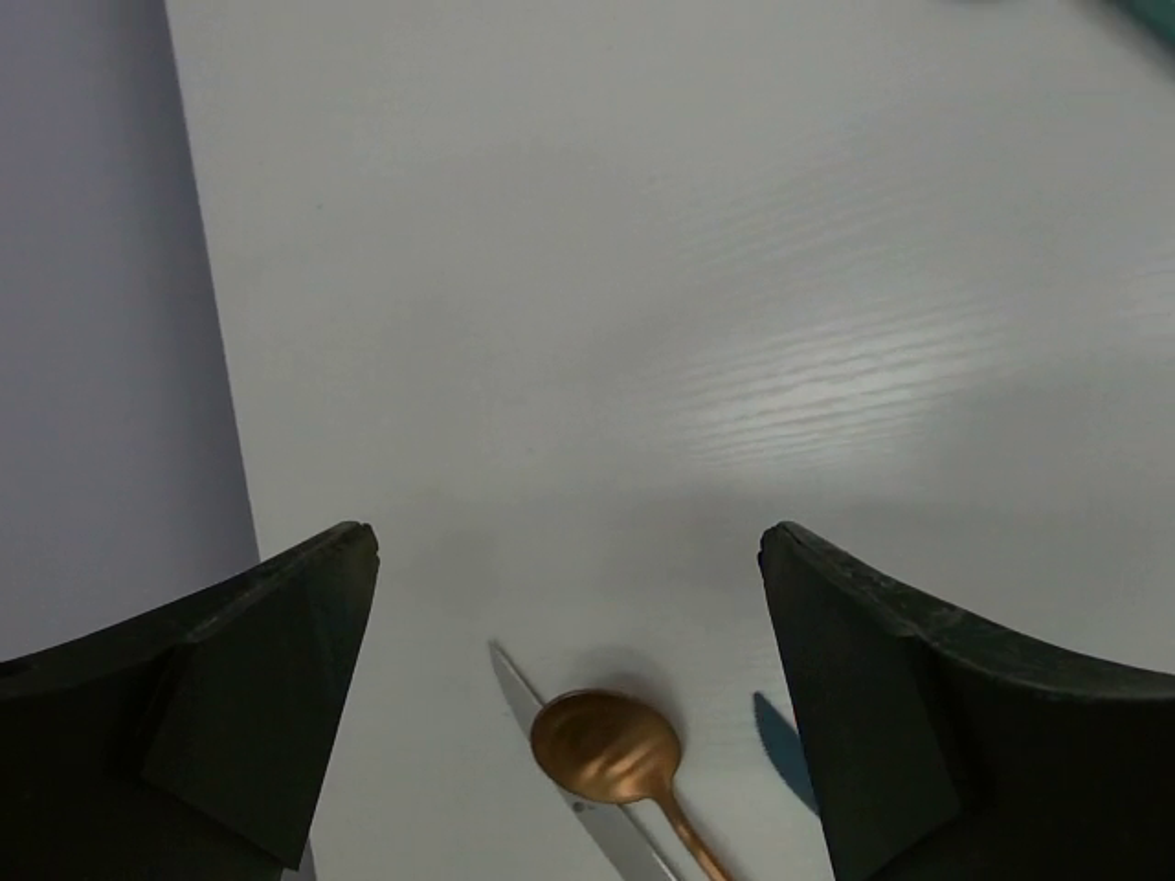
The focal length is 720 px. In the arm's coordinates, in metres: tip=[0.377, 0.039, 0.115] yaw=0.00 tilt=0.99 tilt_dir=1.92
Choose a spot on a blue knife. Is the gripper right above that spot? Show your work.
Blue knife: pixel (781, 738)
Where the gripper would land: (711, 502)
Error right in the image: about 0.021 m
Error up in the image: about -0.075 m
Image right, in the arm's axes = (cos(yaw), sin(yaw)) = (cos(0.00), sin(0.00)) = (1.000, 0.000)
Image up, in the arm's axes = (-sin(yaw), cos(yaw)) = (0.000, 1.000)
Move = error right * image right + error up * image up = 0.021 * (1.000, 0.000) + (-0.075) * (0.000, 1.000) = (0.021, -0.075) m
Goal = tip + move = (0.377, 0.039) + (0.021, -0.075) = (0.398, -0.036) m
Length of the move = sqrt(0.021^2 + (-0.075)^2) = 0.078 m
Lined up (within 0.02 m)? 0.078 >= 0.02, so no
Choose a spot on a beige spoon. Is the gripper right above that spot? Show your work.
Beige spoon: pixel (601, 744)
Where the gripper would land: (711, 502)
Error right in the image: about -0.033 m
Error up in the image: about -0.079 m
Image right, in the arm's axes = (cos(yaw), sin(yaw)) = (cos(0.00), sin(0.00)) = (1.000, 0.000)
Image up, in the arm's axes = (-sin(yaw), cos(yaw)) = (0.000, 1.000)
Move = error right * image right + error up * image up = -0.033 * (1.000, 0.000) + (-0.079) * (0.000, 1.000) = (-0.033, -0.079) m
Goal = tip + move = (0.377, 0.039) + (-0.033, -0.079) = (0.344, -0.040) m
Length of the move = sqrt((-0.033)^2 + (-0.079)^2) = 0.086 m
Lined up (within 0.02 m)? 0.086 >= 0.02, so no
